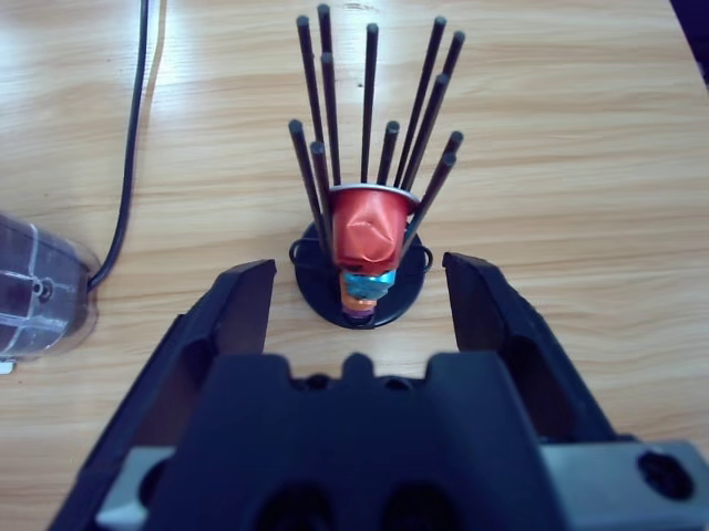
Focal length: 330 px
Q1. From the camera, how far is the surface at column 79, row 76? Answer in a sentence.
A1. The distance between the camera and the surface at column 79, row 76 comes out to 0.313 m.

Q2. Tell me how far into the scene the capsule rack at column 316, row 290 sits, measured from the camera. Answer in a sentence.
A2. In this image, the depth of the capsule rack at column 316, row 290 is roughly 0.271 m.

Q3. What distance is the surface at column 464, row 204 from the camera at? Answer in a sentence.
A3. Seen from the camera, the surface at column 464, row 204 lies at a depth of 0.300 m.

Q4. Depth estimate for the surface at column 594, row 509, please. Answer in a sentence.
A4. Relative to the camera, the surface at column 594, row 509 sits at a depth of 0.041 m.

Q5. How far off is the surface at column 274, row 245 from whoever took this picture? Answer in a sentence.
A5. The camera depth at the surface at column 274, row 245 is 0.285 m.

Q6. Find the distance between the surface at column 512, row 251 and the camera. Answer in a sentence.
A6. The distance from the camera to the surface at column 512, row 251 is 0.292 m.

